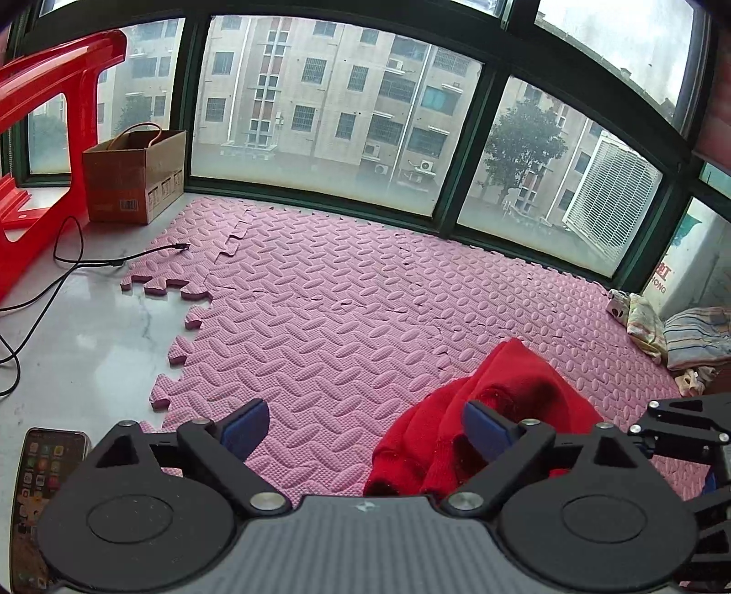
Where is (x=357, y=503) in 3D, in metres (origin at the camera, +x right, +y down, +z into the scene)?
(-0.002, 0.035, 0.059)

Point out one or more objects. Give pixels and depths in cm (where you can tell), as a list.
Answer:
- phone (44, 484)
- marble ledge (92, 329): 29.7 cm

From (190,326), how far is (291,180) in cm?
46.0

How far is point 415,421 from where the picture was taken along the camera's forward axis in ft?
0.774

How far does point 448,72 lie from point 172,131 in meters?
0.571

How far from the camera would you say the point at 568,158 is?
63.6 cm

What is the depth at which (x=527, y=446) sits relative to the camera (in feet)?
0.265

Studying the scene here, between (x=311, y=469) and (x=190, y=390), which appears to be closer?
(x=311, y=469)

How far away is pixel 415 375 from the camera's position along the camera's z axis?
36.5 centimetres

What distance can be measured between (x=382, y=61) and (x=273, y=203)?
37.2cm

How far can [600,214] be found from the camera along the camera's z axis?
0.723 m

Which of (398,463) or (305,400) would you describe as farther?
(305,400)

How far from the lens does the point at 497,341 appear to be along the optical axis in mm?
454

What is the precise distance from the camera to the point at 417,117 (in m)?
0.599

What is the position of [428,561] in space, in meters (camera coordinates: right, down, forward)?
(0.010, 0.039, 0.045)

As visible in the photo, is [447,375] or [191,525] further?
[447,375]

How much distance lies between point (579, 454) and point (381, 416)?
24.6 cm

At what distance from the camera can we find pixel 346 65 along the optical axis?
1.728 ft
